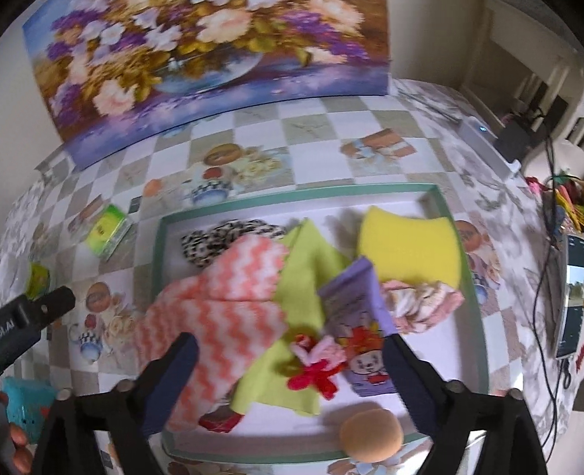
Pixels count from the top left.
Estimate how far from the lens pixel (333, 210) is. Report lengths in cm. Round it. About 25 centimeters.
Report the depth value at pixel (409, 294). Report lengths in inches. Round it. It's roughly 6 inches from the lens.
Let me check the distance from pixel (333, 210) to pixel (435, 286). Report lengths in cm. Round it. Estimated: 13 centimeters.
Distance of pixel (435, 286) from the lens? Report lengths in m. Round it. 0.16 meters from the camera.
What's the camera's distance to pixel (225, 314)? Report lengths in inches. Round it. Maybe 6 inches.
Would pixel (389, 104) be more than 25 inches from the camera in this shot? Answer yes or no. no
